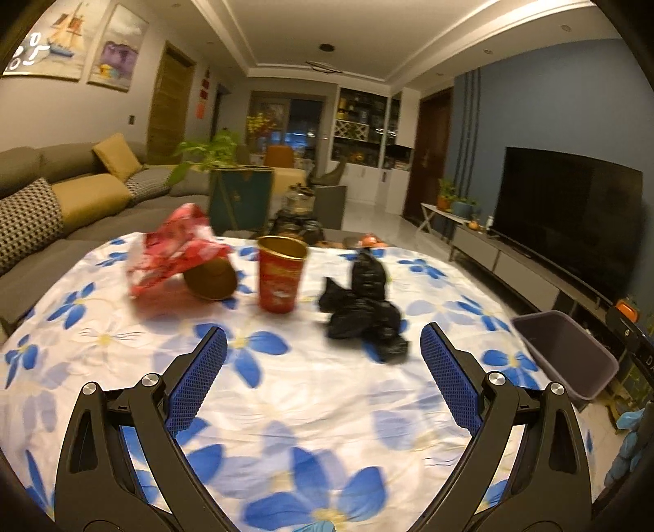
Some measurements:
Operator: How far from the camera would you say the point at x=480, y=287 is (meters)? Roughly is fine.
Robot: 1.8
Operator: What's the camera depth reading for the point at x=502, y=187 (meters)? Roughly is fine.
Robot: 1.8
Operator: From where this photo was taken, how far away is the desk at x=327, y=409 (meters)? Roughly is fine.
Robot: 0.2
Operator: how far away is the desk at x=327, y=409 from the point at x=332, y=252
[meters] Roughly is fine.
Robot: 0.4
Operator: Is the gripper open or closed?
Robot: The gripper is open, with a wide gap between its two jaws.
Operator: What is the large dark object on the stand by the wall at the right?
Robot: It is a flat-screen television.
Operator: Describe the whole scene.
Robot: A gripper is held over a table covered with a white cloth with blue flowers, on which there are a red cup, a crumpled red and white wrapper and a knotted black plastic bag. Behind it is a living room with a grey sofa and cushions on the left and a television against a blue wall on the right. Potted plants, framed pictures and glass-fronted cabinets can be seen further back.
